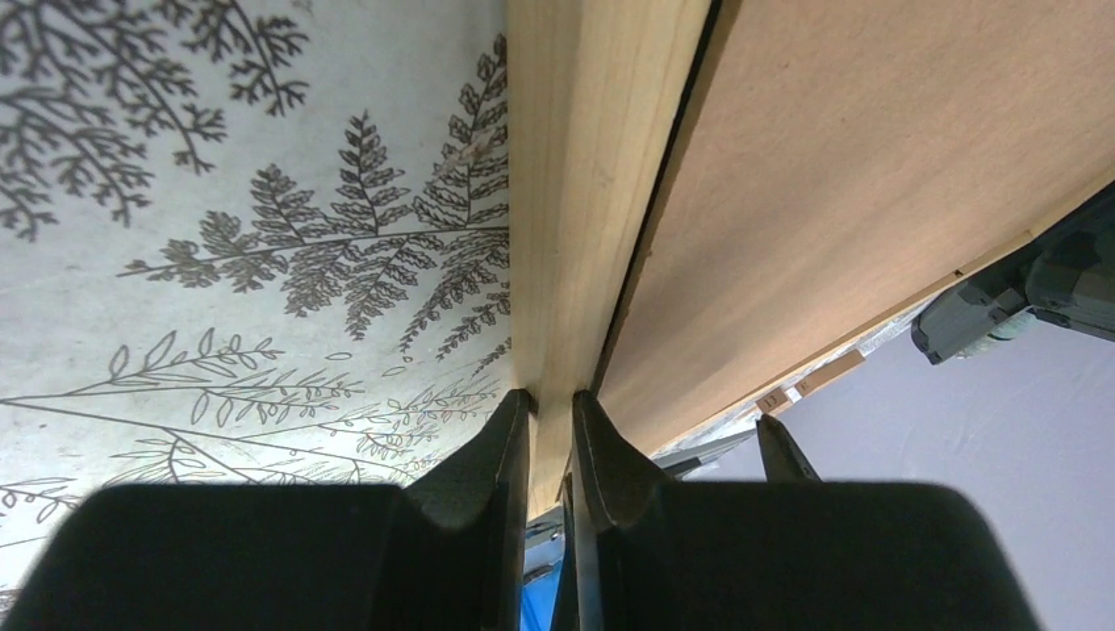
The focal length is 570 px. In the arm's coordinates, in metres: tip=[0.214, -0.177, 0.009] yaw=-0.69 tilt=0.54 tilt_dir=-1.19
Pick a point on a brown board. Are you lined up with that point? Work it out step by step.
Brown board: pixel (896, 138)
Where the gripper would land: (551, 392)
Error right in the picture ≈ 0.088 m
Error up in the picture ≈ 0.048 m
Picture right, in the arm's axes = (cos(yaw), sin(yaw)) = (cos(-0.69), sin(-0.69)) = (0.771, -0.637)
Picture up, in the arm's axes = (-sin(yaw), cos(yaw)) = (0.637, 0.771)
Move = error right × picture right + error up × picture up = 0.088 × (0.771, -0.637) + 0.048 × (0.637, 0.771) = (0.098, -0.019) m
Target = tip + move = (0.214, -0.177) + (0.098, -0.019) = (0.312, -0.196) m
Distance to move = √(0.098² + (-0.019)²) = 0.100 m
Lined up (within 0.02 m)? 0.100 ≥ 0.02, so no
